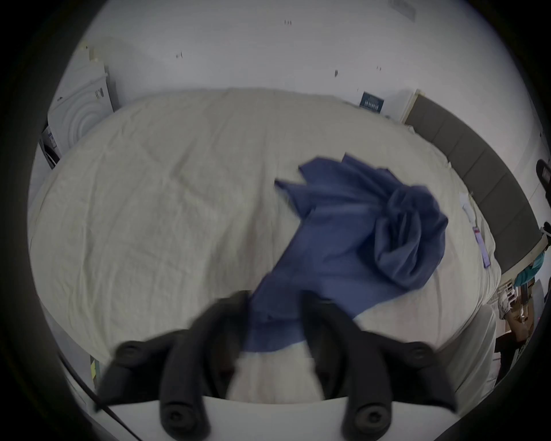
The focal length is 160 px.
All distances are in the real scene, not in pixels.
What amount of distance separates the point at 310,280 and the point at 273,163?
7.99 inches

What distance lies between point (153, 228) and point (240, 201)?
0.415 ft

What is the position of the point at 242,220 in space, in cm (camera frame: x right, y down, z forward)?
(-4.2, -0.1, 20.4)

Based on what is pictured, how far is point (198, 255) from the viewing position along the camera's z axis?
170 mm

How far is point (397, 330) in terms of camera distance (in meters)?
0.14

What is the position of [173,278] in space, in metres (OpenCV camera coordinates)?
(-0.113, 0.064, 0.150)

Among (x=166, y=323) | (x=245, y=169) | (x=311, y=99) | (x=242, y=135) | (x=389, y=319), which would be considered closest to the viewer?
(x=166, y=323)

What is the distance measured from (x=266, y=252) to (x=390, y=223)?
174 millimetres

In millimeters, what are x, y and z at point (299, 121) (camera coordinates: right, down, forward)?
(67, -281, 403)

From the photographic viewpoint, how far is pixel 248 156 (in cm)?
27.9

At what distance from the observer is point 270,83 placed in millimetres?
754

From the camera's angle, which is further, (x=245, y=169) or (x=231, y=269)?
(x=245, y=169)

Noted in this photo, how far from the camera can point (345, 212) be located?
20.9 centimetres

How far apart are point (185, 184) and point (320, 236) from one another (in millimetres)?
213

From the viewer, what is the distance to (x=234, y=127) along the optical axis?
338 millimetres

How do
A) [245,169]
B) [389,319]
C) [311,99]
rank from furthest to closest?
[311,99] > [245,169] > [389,319]

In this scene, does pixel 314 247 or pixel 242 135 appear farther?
pixel 242 135

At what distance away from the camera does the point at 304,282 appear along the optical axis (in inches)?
6.21

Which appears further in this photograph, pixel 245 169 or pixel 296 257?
pixel 245 169

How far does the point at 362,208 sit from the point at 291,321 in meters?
0.17

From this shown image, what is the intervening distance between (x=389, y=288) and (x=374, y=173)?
0.18 metres

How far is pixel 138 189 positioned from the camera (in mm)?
209

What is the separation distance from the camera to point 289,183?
0.791 feet
